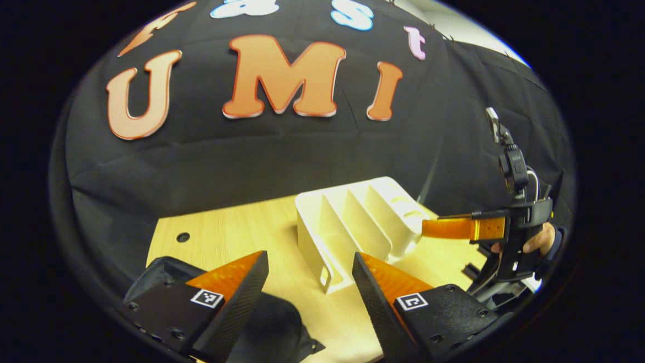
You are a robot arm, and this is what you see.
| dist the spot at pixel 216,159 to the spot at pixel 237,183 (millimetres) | 119 |
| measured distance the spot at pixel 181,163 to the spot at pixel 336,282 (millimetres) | 562 |
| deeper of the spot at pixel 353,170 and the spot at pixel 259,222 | spot at pixel 353,170 |
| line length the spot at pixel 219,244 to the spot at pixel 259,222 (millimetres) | 153 |
